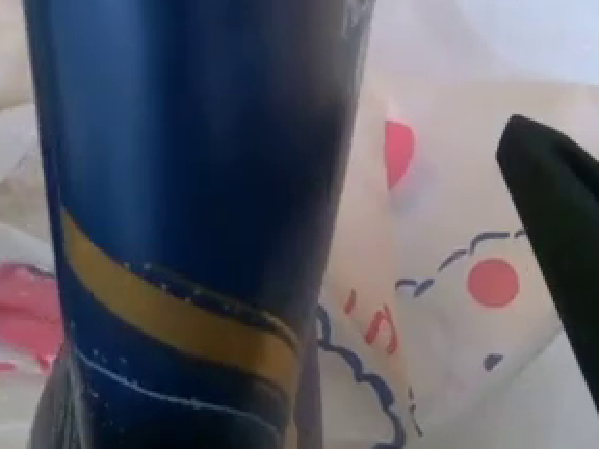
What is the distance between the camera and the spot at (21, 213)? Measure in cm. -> 21.8
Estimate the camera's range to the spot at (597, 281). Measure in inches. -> 4.0
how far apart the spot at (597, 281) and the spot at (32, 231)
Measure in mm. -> 168
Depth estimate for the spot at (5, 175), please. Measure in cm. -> 22.7
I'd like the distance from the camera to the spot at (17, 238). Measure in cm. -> 20.7
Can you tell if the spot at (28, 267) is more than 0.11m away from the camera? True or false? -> true
